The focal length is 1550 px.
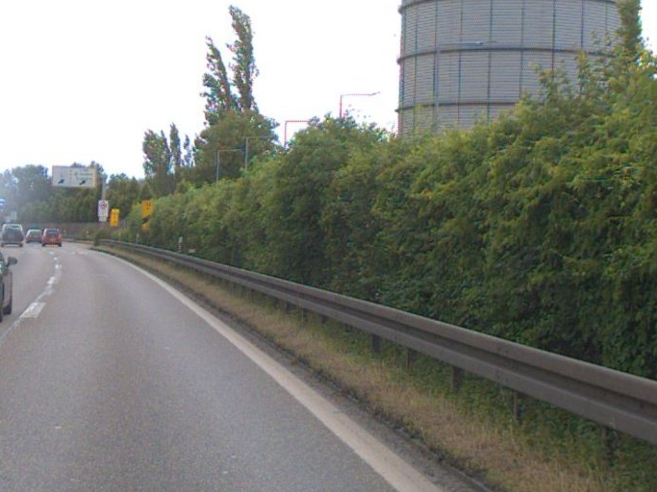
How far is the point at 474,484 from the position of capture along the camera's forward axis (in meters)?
9.82

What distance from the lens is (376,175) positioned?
21163 millimetres

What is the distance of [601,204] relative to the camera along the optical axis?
11309mm

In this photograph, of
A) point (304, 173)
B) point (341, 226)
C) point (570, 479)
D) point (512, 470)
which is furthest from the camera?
point (304, 173)

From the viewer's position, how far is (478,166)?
15.3 m

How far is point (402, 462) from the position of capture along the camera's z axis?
35.5ft

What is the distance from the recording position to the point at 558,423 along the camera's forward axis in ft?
34.4

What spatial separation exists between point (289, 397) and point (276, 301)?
1208 cm

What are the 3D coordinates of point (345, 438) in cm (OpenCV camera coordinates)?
(13, 141, 1201)

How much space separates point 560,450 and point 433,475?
0.89 m

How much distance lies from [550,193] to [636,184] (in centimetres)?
270

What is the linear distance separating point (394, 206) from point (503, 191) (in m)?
5.78

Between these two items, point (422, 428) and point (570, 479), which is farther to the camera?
point (422, 428)

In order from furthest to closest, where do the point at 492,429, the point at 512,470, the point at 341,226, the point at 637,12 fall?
the point at 637,12
the point at 341,226
the point at 492,429
the point at 512,470

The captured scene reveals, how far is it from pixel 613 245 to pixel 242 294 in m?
22.0

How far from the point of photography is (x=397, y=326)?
15.9 metres

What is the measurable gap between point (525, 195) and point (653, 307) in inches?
86.3

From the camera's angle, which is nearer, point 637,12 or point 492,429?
point 492,429

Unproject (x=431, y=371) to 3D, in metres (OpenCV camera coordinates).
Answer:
(0.92, 1.08, 14.22)

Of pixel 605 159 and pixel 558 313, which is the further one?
pixel 558 313

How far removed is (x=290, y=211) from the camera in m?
27.5

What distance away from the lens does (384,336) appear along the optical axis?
16.1 meters

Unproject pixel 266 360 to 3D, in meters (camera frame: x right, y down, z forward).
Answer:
(-0.76, 1.36, 19.33)
